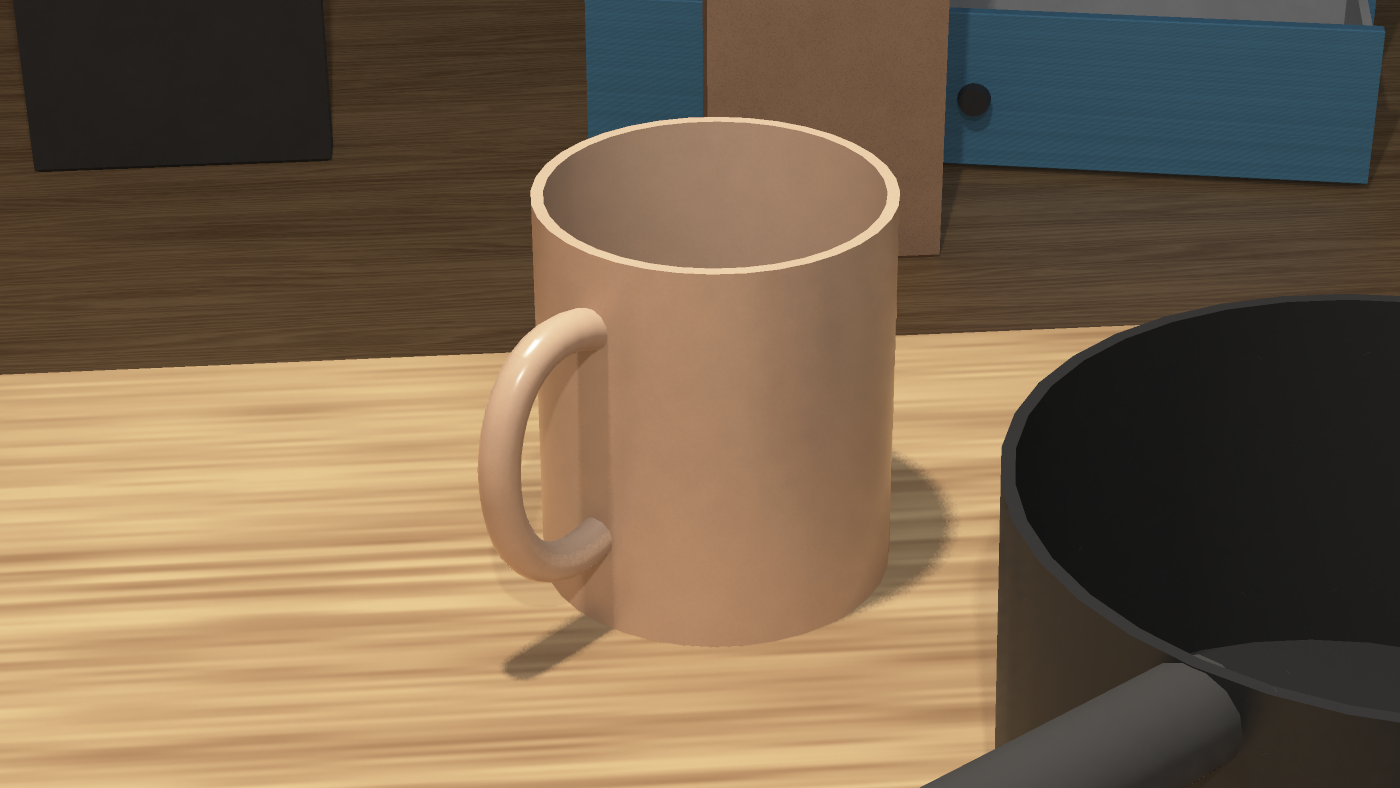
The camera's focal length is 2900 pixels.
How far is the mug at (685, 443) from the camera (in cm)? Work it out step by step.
Physical span ≈ 13.3 cm
Edges: (679, 644), (695, 118)
Span in the image = √((695 − 679)² + (644 − 118)²) = 526 px
Depth = focal length × physical span / span in the image = 2900 × 13.3 / 526 = 73.3 cm
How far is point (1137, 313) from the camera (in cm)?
221.0
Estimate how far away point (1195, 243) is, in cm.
231.5
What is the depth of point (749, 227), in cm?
74.5
